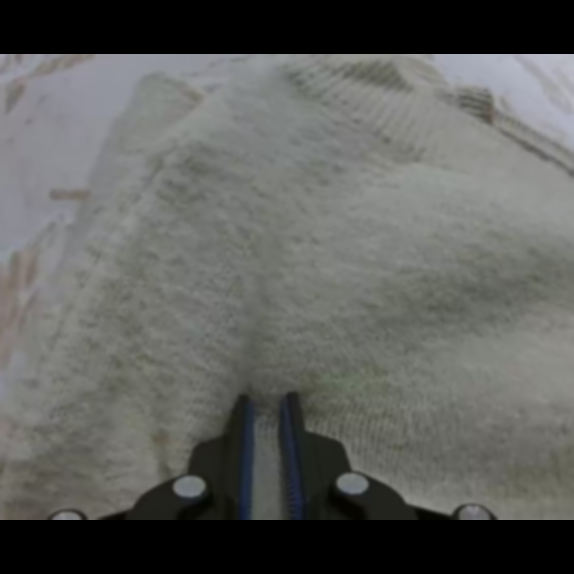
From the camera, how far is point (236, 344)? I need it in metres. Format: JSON {"answer_m": 0.120}
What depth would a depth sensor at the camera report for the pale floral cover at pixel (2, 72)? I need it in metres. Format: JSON {"answer_m": 0.185}
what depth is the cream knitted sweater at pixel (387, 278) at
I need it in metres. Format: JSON {"answer_m": 0.135}
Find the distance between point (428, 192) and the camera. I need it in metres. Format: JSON {"answer_m": 0.159}
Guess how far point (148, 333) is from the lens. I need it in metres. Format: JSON {"answer_m": 0.114}
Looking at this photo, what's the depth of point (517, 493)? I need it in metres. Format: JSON {"answer_m": 0.114}
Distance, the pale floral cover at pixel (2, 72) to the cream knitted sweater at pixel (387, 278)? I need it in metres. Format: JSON {"answer_m": 0.269}
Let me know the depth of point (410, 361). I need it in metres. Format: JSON {"answer_m": 0.128}
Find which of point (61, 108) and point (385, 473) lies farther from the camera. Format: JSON {"answer": "point (61, 108)"}
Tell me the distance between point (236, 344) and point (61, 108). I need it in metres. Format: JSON {"answer_m": 0.169}
